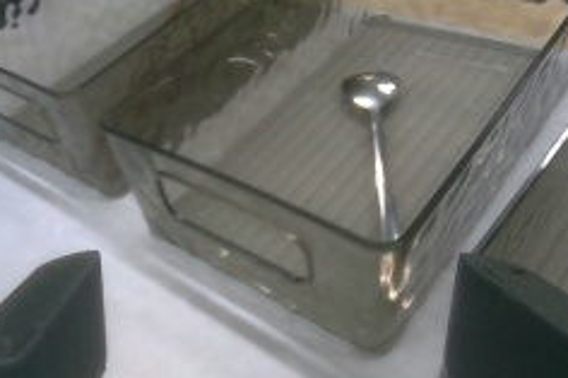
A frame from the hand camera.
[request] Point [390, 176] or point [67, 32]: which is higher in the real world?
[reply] Point [67, 32]
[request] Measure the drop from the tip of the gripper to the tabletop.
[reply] 12.3 centimeters
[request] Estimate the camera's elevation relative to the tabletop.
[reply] 21.4 centimeters
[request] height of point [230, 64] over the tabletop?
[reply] 5.3 centimeters
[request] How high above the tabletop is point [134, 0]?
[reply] 2.1 centimeters
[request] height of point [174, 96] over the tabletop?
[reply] 6.0 centimeters
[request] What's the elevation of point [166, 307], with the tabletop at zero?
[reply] 0.0 centimeters
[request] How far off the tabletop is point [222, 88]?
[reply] 4.3 centimeters
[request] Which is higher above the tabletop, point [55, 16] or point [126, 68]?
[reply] Point [126, 68]
